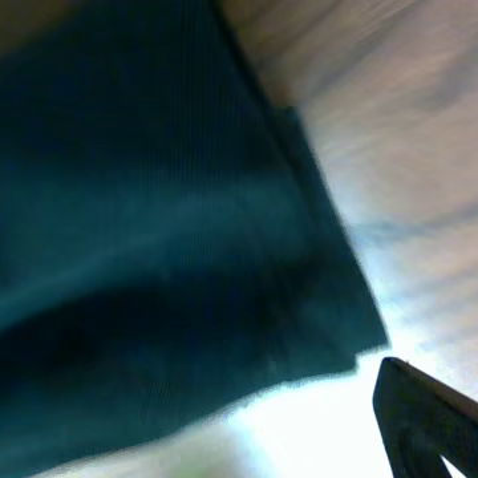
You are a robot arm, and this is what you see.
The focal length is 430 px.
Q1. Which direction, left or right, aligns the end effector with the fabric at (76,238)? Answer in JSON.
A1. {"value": "left"}

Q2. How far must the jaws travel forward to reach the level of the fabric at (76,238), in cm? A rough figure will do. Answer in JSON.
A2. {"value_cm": 4}

